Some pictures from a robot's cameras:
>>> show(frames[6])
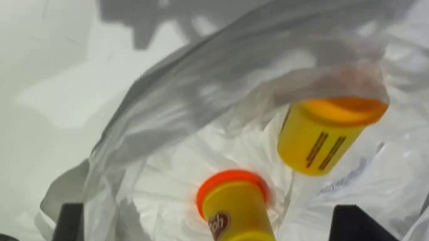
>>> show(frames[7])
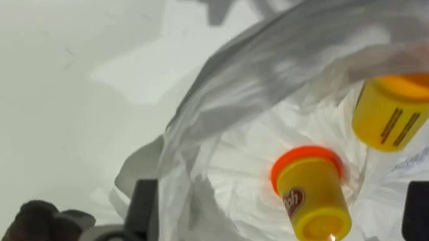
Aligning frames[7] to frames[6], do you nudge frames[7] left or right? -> left
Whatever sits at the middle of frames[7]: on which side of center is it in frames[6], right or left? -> left
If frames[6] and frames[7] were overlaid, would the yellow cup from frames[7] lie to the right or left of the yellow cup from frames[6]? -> right
